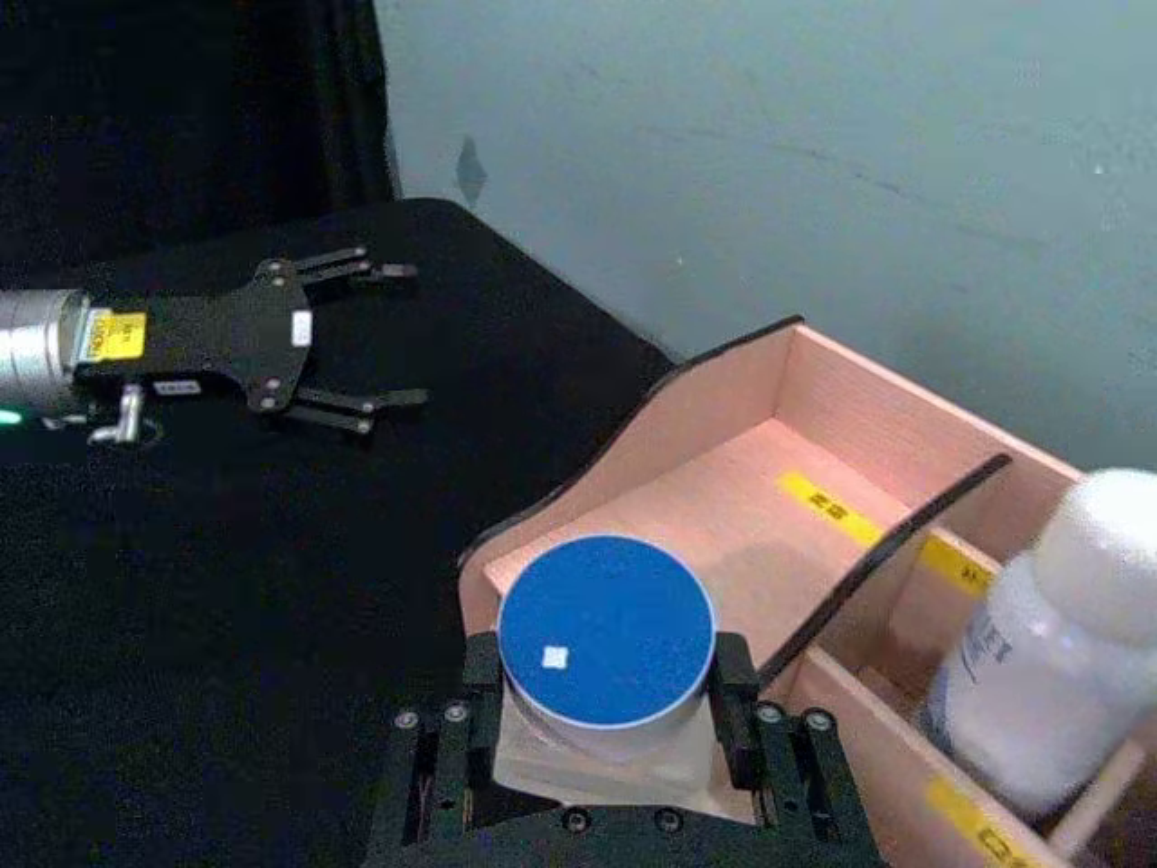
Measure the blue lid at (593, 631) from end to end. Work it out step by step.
Real span ≈ 4.5 cm
Opposite edges: (498, 631), (713, 631)
Span in pixels = 713 - 498 = 215 px
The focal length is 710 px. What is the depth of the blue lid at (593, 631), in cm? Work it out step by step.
Depth = focal length × real span / span in pixels = 710 × 4.5 / 215 = 14.9 cm
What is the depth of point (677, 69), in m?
0.456
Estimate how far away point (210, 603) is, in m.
0.376
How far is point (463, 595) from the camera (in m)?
0.289
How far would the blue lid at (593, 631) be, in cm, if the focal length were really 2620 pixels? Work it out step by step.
Depth = focal length × real span / span in pixels = 2620 × 4.5 / 215 = 54.8 cm
